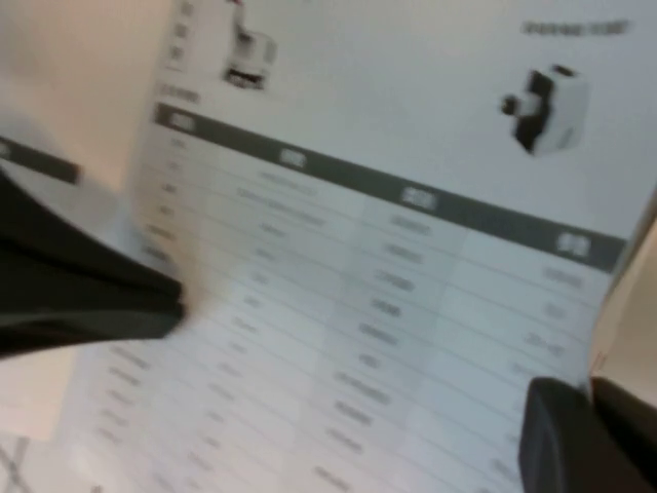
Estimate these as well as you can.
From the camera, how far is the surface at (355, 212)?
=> 0.193 meters
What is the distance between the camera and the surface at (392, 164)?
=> 0.188 meters
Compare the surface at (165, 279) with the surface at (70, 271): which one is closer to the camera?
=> the surface at (70, 271)
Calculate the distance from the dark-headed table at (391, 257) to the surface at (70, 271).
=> 0.094 meters
